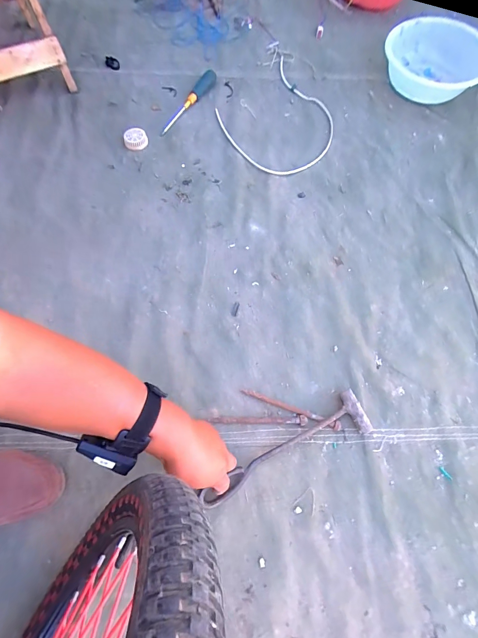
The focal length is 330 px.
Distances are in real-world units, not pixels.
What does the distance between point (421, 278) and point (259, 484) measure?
493mm

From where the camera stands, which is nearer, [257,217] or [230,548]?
[230,548]

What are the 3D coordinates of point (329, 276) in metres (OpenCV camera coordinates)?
(0.182, -0.085, 0.653)

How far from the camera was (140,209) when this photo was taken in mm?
708

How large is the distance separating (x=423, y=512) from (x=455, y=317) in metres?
0.345

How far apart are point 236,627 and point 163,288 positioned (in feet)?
1.789

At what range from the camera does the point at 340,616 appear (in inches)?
18.11

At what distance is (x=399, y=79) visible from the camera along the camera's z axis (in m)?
0.784

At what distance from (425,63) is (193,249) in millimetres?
733

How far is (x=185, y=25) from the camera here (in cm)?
88.5

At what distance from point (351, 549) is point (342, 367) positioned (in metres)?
0.278

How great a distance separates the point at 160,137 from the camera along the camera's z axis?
788 millimetres

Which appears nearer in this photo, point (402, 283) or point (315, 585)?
point (315, 585)

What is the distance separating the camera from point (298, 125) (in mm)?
774

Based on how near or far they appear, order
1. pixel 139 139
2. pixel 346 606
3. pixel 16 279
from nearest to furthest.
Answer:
pixel 346 606, pixel 16 279, pixel 139 139

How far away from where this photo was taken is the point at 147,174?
74.9 cm

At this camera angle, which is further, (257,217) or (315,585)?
(257,217)

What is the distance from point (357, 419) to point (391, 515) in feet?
0.490

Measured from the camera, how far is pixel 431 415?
0.560 meters

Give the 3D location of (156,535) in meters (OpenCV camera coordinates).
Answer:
(-0.057, 0.148, 0.224)

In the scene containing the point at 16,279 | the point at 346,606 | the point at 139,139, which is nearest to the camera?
the point at 346,606

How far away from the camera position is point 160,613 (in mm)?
172

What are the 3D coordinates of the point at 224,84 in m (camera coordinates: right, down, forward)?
(-0.037, -0.582, 0.811)
